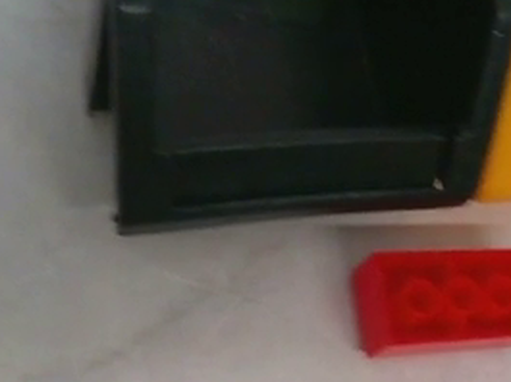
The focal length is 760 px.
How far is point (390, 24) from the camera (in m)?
0.28
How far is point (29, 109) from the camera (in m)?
0.25
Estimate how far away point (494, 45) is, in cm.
22.8
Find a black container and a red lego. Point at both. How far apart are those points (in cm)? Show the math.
Black container: pixel (274, 91), depth ≈ 28.0 cm
Red lego: pixel (452, 300), depth ≈ 25.4 cm
Offset in the image plane ≈ 9.7 cm
Depth offset = 28.0 - 25.4 = 2.6 cm
Distance = √(offset in the image plane² + depth offset²) = √(9.7² + 2.6²) = 10.0 cm
